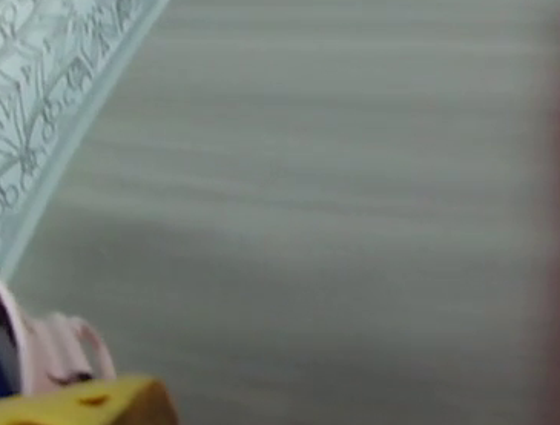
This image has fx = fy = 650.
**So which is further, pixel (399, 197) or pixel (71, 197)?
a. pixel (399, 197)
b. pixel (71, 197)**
b

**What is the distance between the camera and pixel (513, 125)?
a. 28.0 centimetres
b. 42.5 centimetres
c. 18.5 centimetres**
a

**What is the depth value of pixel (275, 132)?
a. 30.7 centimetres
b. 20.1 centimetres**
a

